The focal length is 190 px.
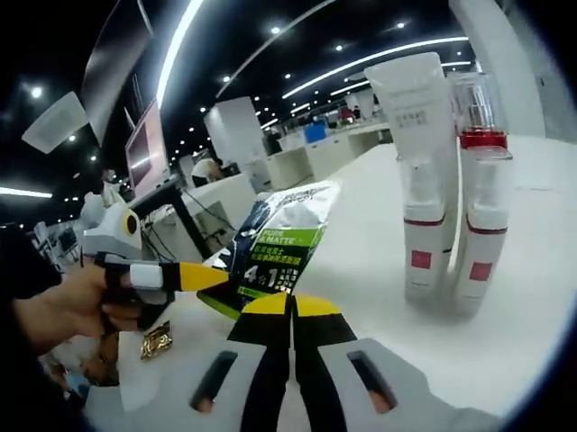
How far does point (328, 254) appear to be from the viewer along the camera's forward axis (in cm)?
15.7

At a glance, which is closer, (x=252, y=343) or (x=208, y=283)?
(x=252, y=343)

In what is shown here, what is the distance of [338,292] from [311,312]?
0.132ft

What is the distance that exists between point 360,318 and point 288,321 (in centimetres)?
4.8

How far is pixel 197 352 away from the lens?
11.1cm

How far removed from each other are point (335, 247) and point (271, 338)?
0.104 m

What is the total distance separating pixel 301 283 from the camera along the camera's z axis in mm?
142

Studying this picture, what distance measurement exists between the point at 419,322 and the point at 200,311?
181mm

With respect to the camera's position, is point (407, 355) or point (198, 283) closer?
point (407, 355)

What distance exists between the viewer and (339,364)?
0.047 metres

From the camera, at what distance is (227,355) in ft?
0.175

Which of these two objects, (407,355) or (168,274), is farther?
(168,274)

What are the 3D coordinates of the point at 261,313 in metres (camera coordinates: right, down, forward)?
(-0.016, 0.054, 0.089)

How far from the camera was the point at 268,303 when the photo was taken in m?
0.100

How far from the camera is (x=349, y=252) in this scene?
149 mm

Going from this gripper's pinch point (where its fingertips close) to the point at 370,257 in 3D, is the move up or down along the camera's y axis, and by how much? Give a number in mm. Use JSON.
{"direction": "up", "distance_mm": 20}

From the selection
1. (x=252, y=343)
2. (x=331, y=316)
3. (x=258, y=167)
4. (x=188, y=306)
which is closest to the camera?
(x=252, y=343)

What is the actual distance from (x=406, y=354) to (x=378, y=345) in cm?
3.8

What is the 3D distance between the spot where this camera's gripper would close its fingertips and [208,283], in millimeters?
86

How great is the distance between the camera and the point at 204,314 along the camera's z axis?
14.7 cm

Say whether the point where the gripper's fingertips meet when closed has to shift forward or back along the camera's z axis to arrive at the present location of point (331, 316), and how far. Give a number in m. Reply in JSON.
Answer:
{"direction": "back", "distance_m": 0.043}

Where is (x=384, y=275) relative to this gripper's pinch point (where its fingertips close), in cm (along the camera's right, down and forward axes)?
(5.2, -1.1, -1.2)

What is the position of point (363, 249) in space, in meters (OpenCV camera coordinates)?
(0.057, 0.031, 0.144)

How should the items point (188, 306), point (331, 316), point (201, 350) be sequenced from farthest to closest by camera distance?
point (188, 306), point (201, 350), point (331, 316)

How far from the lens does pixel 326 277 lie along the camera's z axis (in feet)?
0.450

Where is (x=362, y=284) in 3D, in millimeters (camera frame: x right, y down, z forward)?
(48, 50, 118)

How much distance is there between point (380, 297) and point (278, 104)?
4711mm
